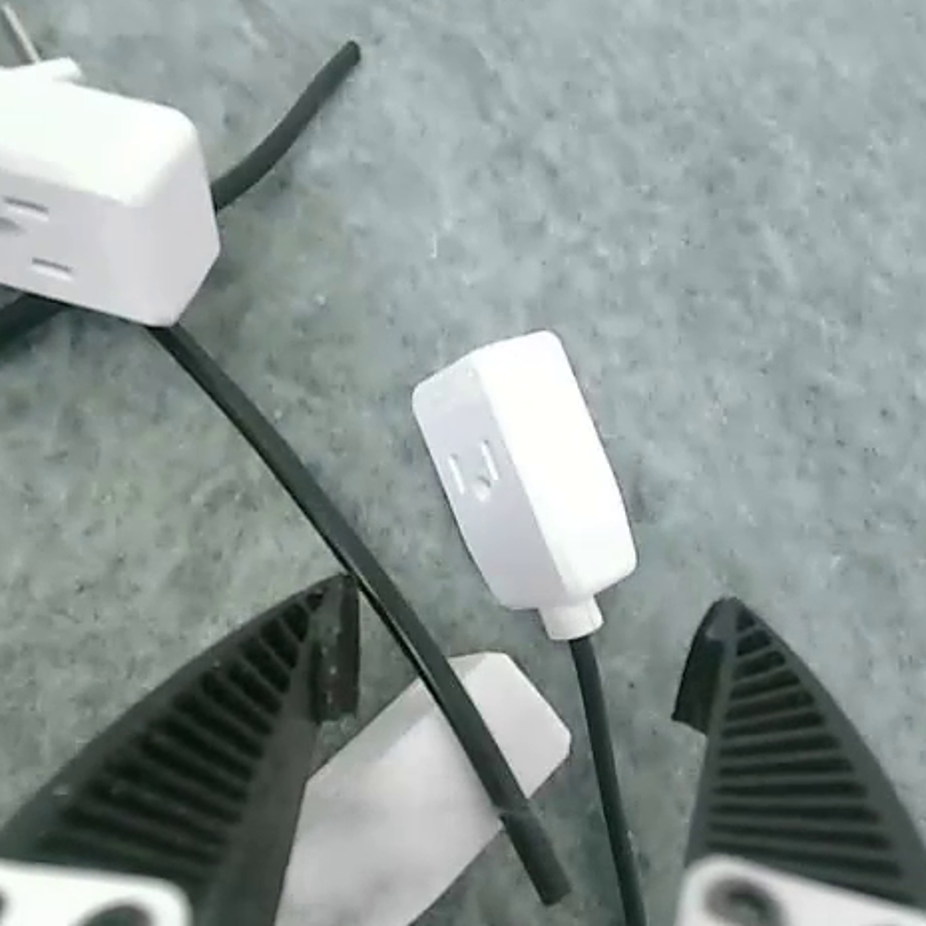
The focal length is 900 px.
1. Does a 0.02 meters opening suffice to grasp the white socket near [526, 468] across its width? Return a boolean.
False
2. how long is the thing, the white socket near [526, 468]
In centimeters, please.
6
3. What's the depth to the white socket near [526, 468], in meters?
0.16
